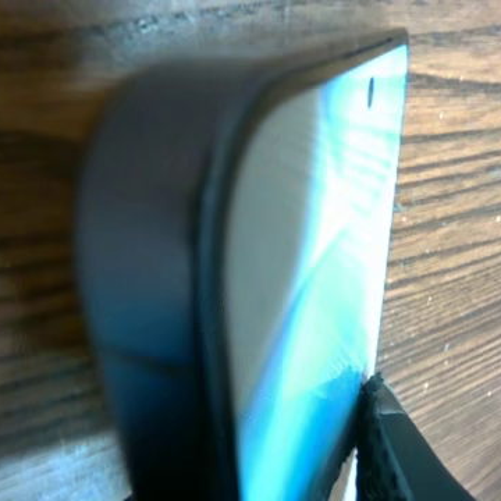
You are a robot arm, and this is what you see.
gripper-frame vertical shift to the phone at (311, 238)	4 cm up.
